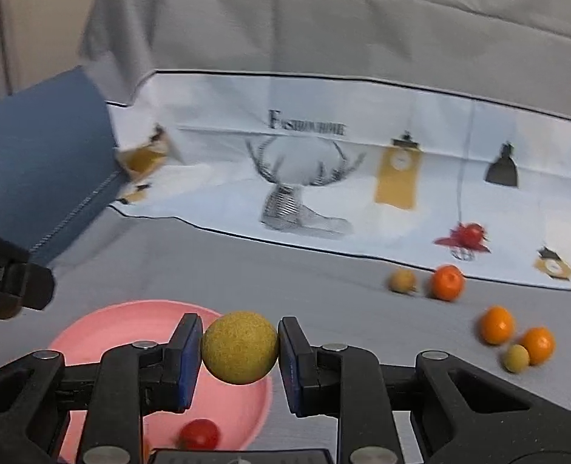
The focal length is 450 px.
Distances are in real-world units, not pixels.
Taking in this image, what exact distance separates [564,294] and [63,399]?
1.932 ft

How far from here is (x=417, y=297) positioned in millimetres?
502

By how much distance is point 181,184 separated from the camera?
67.4 cm

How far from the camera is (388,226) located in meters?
0.62

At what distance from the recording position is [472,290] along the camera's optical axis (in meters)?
0.51

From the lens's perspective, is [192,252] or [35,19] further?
[35,19]

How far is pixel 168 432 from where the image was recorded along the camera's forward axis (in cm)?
33.0

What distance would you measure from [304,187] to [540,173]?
38.3 centimetres

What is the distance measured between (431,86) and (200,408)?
0.52 m

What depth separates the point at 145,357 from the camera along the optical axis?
99mm

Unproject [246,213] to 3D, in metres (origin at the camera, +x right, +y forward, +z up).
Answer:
(-0.054, 0.623, 0.025)

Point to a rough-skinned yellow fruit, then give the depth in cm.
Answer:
(239, 346), 13.2 cm

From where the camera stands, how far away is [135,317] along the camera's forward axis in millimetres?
421

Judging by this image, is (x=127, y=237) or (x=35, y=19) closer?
(x=127, y=237)

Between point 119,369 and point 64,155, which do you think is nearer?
point 119,369

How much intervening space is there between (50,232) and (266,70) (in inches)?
15.16

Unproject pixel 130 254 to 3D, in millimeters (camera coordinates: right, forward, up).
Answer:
(-185, 522, -28)

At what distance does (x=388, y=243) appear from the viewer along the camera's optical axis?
587 mm
